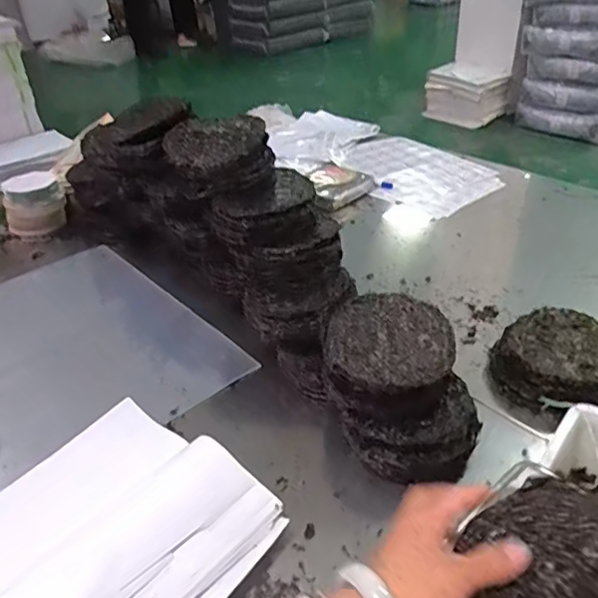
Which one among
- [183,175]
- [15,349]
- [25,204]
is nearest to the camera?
[183,175]

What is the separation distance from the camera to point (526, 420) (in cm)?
100.2

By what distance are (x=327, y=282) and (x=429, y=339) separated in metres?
0.26

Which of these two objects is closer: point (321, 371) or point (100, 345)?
point (321, 371)

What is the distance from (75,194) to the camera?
5.089 feet

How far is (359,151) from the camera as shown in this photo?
1.93 meters

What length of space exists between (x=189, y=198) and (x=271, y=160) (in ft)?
0.58

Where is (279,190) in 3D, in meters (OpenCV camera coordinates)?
(-0.038, -0.209, 1.116)

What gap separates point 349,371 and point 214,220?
0.42m

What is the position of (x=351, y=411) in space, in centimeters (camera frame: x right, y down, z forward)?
(8.1, 17.4, 89.7)

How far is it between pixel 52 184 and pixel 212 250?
61.6 centimetres

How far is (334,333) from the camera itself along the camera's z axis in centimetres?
92.1

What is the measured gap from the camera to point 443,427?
85.9 cm

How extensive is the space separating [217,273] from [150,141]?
12.01 inches

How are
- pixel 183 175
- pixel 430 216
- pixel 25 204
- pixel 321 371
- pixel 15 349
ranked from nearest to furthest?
1. pixel 321 371
2. pixel 183 175
3. pixel 15 349
4. pixel 25 204
5. pixel 430 216

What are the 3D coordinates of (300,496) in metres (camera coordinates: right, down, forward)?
(0.002, 0.299, 0.873)

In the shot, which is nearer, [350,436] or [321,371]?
[350,436]

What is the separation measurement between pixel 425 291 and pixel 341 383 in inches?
19.15

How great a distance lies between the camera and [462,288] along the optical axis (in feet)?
4.23

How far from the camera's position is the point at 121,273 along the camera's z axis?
1.28 metres

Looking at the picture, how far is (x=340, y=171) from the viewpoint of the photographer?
5.706 feet

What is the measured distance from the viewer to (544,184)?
1.68 meters
